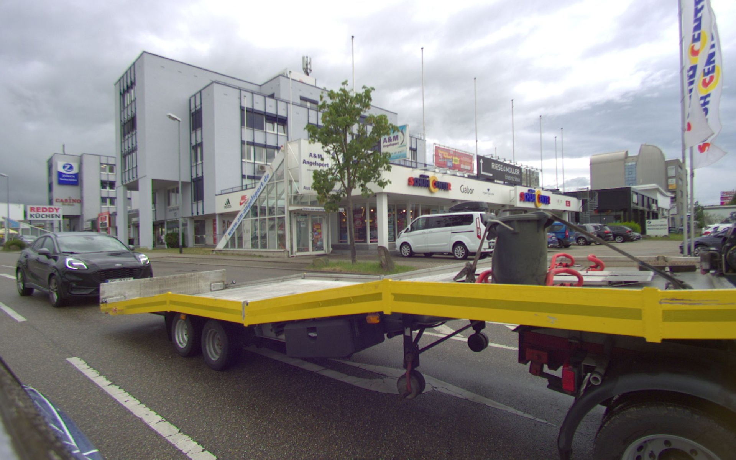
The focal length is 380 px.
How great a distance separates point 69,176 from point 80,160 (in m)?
3.55

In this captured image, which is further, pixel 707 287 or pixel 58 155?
pixel 58 155

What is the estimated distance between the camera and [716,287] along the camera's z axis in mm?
2134

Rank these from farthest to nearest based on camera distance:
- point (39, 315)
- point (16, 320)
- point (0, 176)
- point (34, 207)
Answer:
point (34, 207), point (0, 176), point (39, 315), point (16, 320)

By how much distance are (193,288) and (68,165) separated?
8193 cm

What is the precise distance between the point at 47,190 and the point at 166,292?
91.2 metres

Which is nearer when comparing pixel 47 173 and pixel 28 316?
pixel 28 316

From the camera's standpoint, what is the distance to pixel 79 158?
235 ft

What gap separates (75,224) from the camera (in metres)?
75.0

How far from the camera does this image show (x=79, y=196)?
71468 millimetres

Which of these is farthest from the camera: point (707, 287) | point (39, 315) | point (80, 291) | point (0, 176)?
point (0, 176)

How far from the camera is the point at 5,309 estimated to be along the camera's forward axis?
766 cm

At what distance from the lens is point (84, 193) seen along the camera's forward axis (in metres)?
69.8

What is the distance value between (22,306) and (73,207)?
78.5 meters

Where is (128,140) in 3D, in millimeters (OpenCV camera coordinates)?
(-22468, -8268, 36701)

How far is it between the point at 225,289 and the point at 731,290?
23.7ft

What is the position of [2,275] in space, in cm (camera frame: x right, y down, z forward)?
(-1338, 169, 1422)

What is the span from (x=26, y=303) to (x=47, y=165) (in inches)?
3473

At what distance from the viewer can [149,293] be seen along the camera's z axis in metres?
6.44

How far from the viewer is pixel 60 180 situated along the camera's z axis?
69272mm

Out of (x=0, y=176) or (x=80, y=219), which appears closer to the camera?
(x=0, y=176)

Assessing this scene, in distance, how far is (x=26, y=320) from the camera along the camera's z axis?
6529 mm

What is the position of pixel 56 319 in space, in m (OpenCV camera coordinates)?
(-5.33, 1.53, 6.65)
